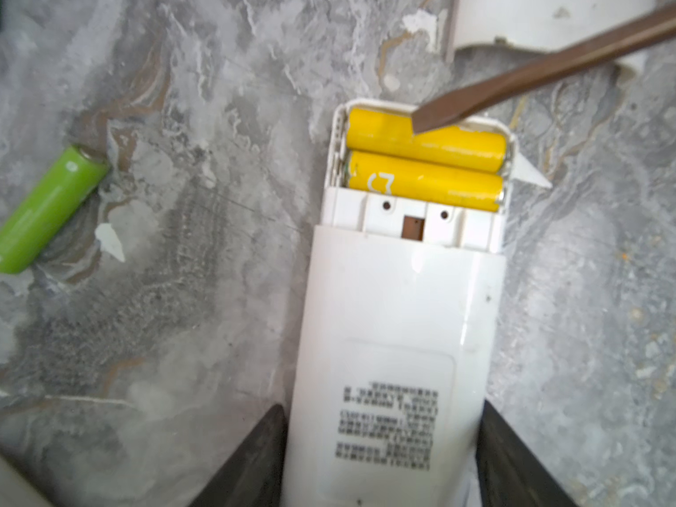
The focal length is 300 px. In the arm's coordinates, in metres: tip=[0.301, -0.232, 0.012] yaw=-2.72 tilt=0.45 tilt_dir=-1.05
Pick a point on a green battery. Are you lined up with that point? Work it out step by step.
Green battery: pixel (75, 175)
Spot straight below the gripper: (375, 422)
Error right in the picture ≈ -0.086 m
Error up in the picture ≈ 0.072 m
Picture right, in the arm's axes = (cos(yaw), sin(yaw)) = (cos(-2.72), sin(-2.72)) = (-0.912, -0.409)
Picture up, in the arm's axes = (-sin(yaw), cos(yaw)) = (0.409, -0.912)
Move = error right × picture right + error up × picture up = -0.086 × (-0.912, -0.409) + 0.072 × (0.409, -0.912) = (0.108, -0.030) m
Target = tip + move = (0.301, -0.232) + (0.108, -0.030) = (0.409, -0.262) m
Distance to move = √(0.108² + (-0.030)²) = 0.112 m
Lined up (within 0.02 m)? 0.112 ≥ 0.02, so no
